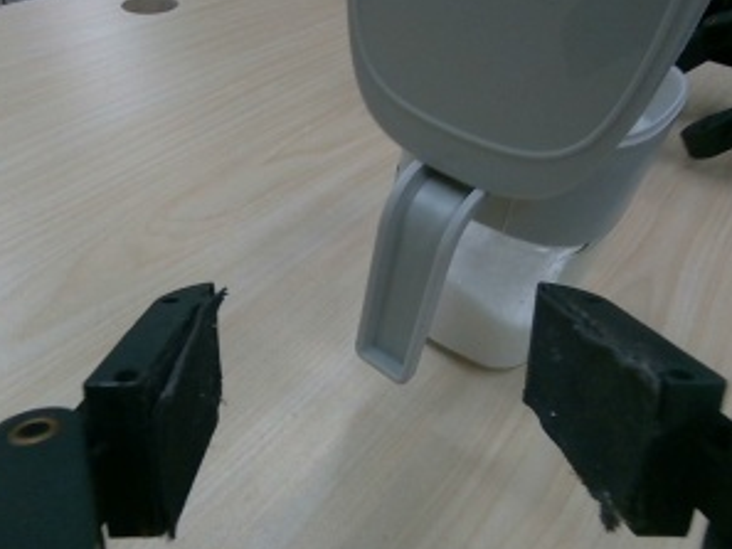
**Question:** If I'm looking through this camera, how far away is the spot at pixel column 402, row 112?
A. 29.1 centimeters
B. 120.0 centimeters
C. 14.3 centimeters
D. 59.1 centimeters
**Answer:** C

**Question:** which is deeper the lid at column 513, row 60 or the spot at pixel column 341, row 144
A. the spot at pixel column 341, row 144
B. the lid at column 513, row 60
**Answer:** A

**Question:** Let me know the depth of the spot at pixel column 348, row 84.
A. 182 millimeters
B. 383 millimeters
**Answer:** B

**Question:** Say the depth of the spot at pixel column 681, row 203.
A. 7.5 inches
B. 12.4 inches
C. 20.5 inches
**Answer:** B

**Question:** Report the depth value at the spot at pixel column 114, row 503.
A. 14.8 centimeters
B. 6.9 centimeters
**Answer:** B

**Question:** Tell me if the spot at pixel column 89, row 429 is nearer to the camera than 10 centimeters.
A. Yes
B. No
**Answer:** A

